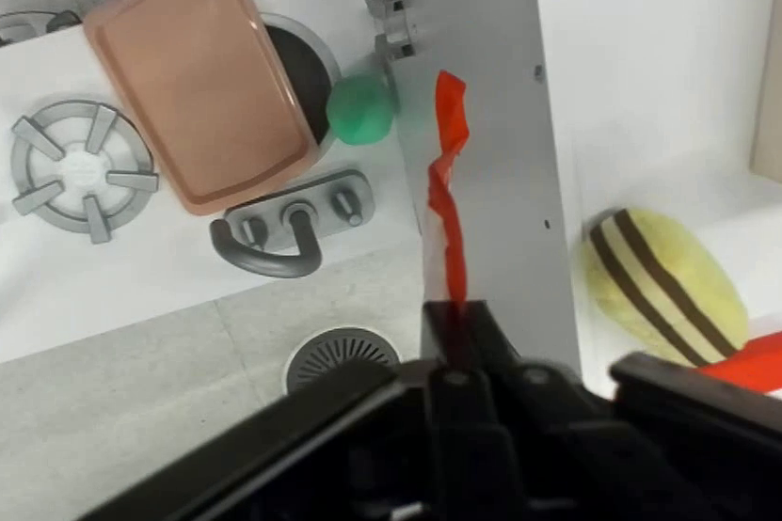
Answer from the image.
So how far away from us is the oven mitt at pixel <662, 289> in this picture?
About 30.5 cm
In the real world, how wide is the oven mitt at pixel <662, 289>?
About 5.0 cm
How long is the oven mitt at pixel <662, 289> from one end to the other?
About 8.8 cm
